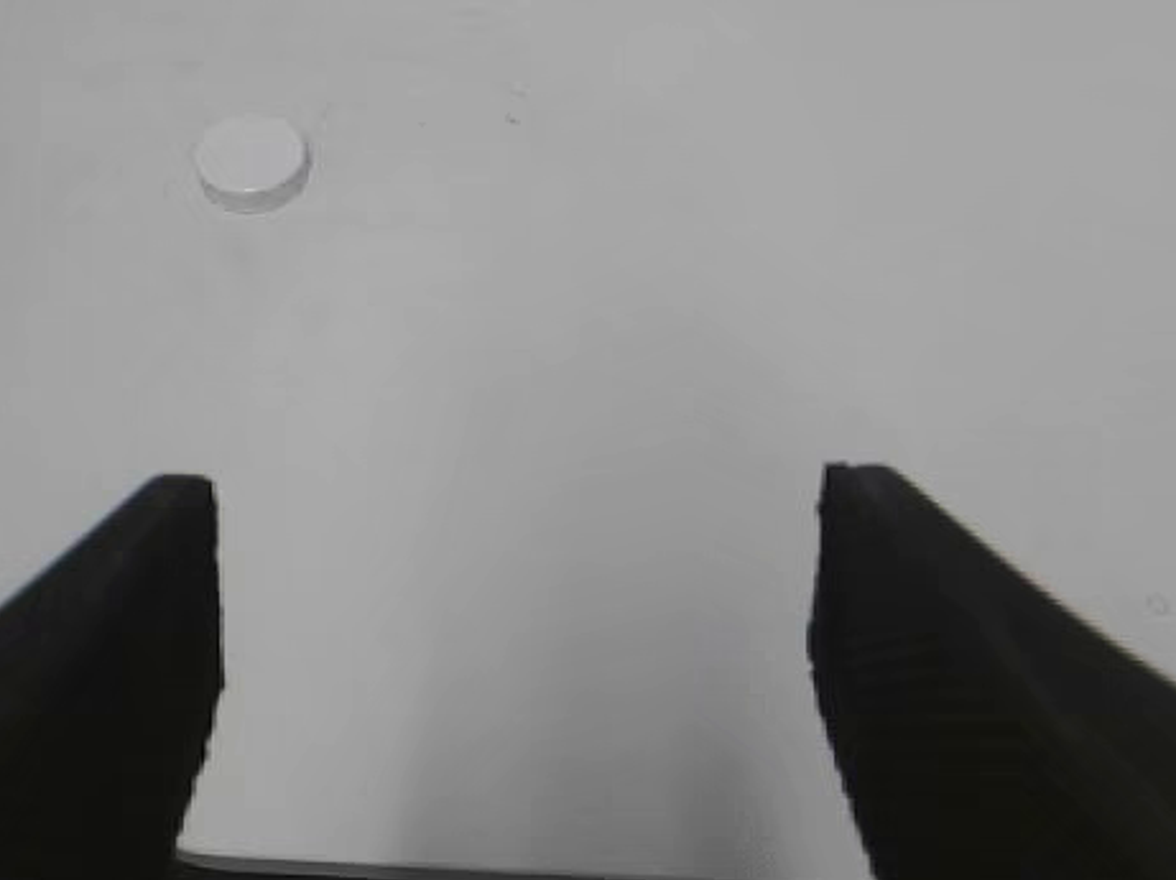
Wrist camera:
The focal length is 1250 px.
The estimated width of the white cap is 39 millimeters.
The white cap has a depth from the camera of 444 millimeters.
